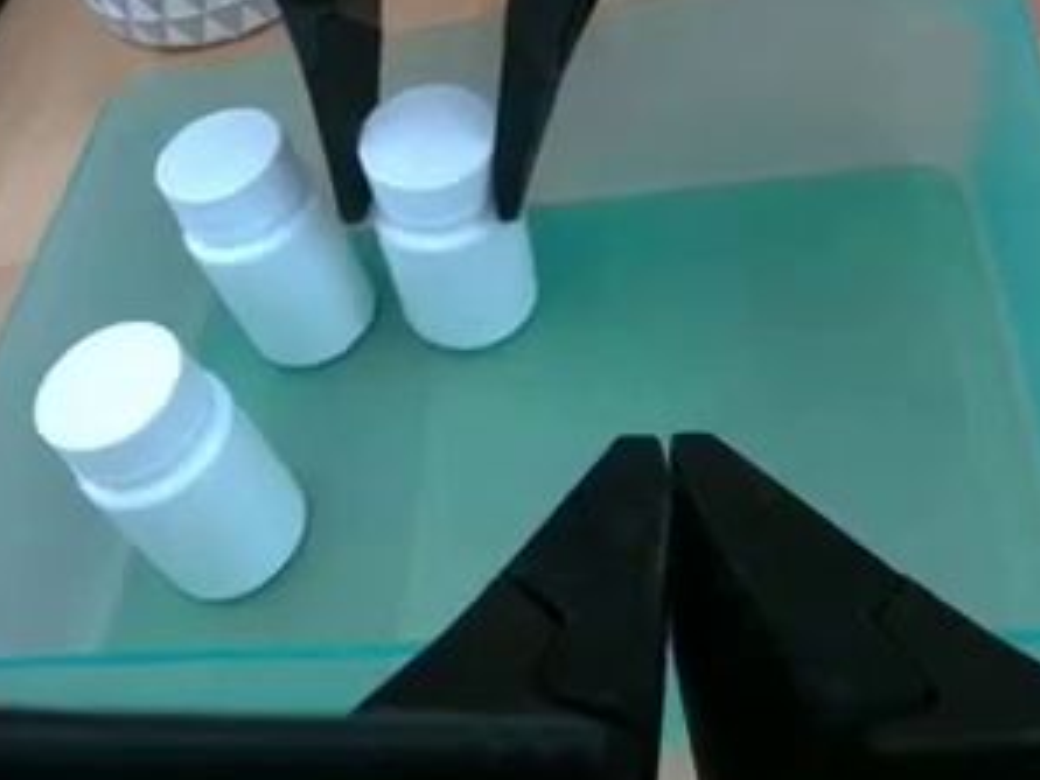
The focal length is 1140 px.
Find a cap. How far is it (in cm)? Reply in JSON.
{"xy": [425, 138], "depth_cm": 28.0}
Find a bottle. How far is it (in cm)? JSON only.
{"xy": [271, 243], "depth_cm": 29.9}
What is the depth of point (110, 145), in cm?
31.7
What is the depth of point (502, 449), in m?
0.301
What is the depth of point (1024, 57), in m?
0.262
